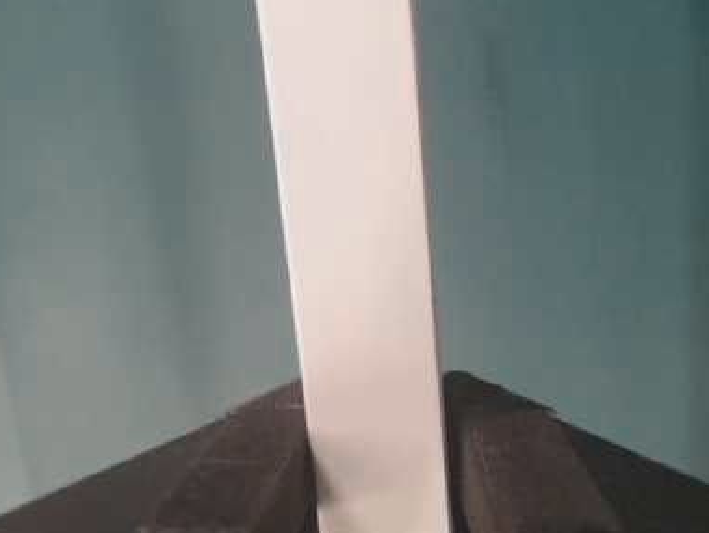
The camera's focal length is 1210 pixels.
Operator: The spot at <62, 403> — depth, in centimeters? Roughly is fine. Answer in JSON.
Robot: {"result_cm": 50}
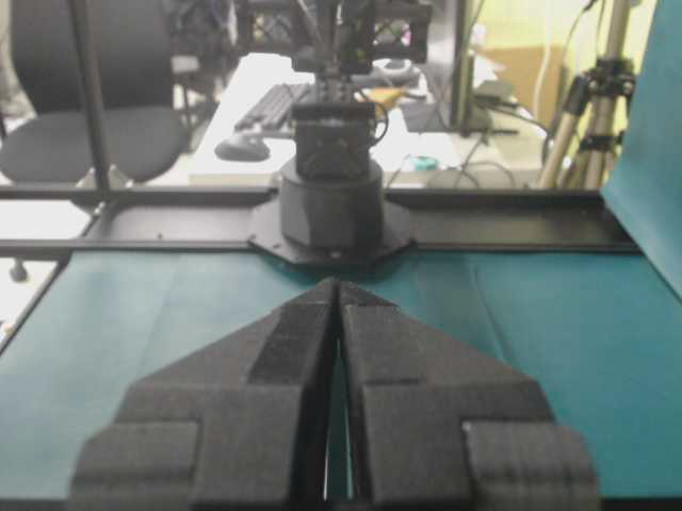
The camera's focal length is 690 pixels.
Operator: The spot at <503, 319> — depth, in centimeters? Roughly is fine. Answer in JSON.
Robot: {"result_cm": 70}
